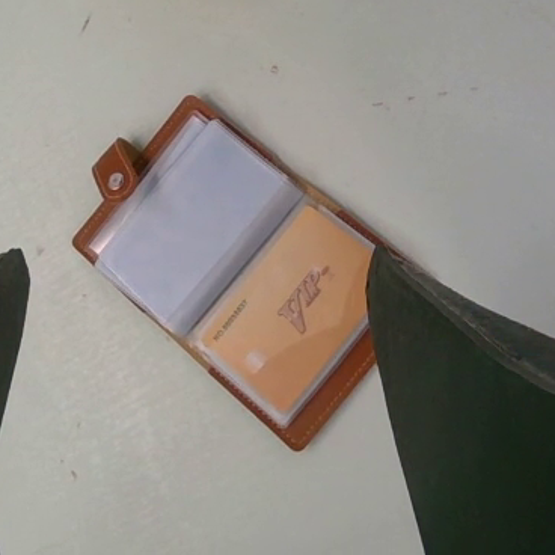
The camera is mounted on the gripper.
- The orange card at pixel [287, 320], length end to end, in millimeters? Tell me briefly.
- The length of the orange card at pixel [287, 320] is about 91 mm.
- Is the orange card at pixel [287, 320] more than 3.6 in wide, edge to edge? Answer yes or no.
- No
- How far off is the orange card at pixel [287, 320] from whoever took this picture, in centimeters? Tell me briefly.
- The distance from the camera to the orange card at pixel [287, 320] is 31.2 cm.
